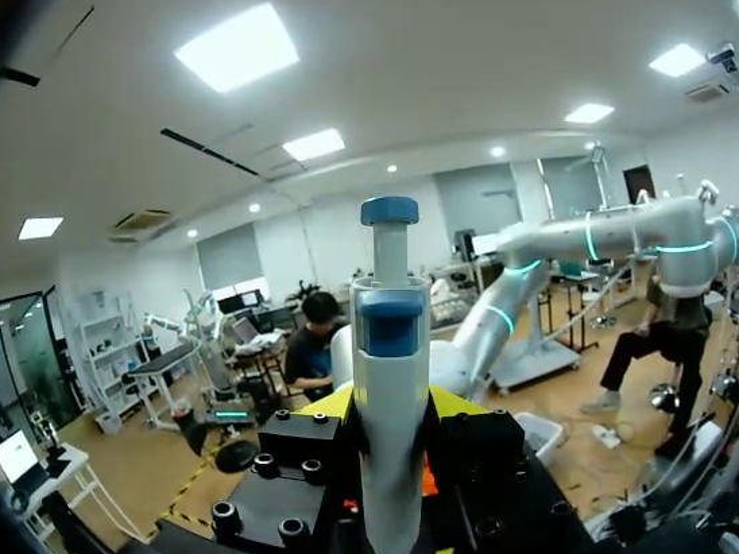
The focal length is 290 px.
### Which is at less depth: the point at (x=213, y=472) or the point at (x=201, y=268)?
point at (x=213, y=472)

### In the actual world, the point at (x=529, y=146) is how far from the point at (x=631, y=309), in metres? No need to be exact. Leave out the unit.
3.1

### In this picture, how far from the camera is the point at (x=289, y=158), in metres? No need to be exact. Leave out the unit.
3.1

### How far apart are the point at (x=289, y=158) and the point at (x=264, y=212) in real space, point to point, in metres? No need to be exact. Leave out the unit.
2.1

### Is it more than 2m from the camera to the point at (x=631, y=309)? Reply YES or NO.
YES

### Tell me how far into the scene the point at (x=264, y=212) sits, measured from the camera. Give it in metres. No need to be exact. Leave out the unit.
5.0

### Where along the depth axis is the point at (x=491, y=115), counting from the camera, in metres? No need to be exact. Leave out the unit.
2.9

